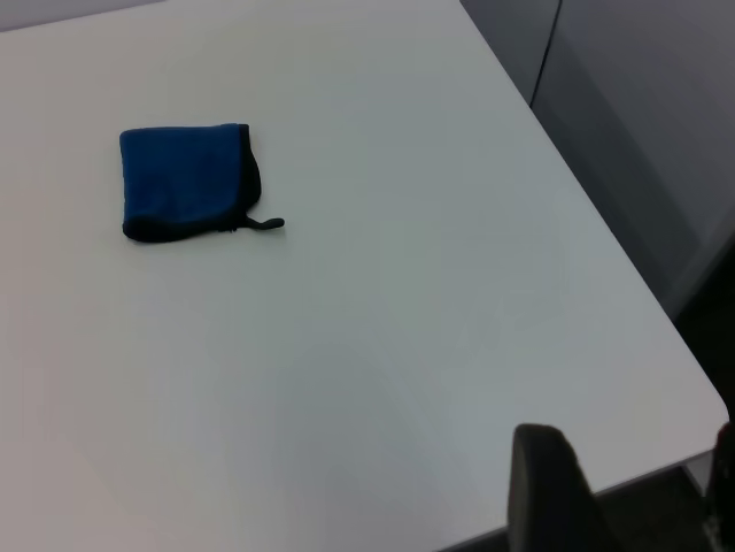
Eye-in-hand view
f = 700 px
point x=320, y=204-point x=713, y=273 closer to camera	point x=320, y=204
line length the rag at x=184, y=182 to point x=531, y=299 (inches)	11.9
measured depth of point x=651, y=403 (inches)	19.9
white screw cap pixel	white screw cap not found
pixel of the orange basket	not visible
